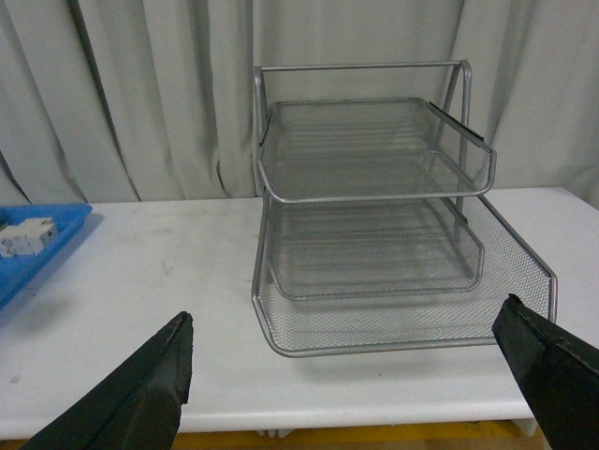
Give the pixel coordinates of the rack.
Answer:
[375,188]

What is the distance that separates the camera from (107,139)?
2.141 feet

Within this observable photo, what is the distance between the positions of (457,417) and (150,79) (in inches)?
25.10

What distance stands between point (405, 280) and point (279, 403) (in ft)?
0.83

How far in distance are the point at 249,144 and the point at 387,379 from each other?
44.8 cm

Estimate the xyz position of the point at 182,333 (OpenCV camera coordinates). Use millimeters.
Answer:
(-29, 26, 92)

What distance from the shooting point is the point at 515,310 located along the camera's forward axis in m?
0.09

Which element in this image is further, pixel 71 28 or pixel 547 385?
pixel 71 28

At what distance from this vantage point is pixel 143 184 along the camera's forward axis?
71.6 centimetres

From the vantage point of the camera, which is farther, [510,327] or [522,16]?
[522,16]

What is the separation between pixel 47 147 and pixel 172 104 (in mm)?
252

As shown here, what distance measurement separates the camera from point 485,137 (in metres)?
0.67

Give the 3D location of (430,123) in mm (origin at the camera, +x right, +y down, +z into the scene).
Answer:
(237, -192, 672)

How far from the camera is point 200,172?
68.8cm

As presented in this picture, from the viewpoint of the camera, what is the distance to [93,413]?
0.213 feet

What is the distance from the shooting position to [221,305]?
0.49 m

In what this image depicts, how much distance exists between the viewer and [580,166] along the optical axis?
709 millimetres

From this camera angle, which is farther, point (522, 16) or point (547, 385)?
point (522, 16)
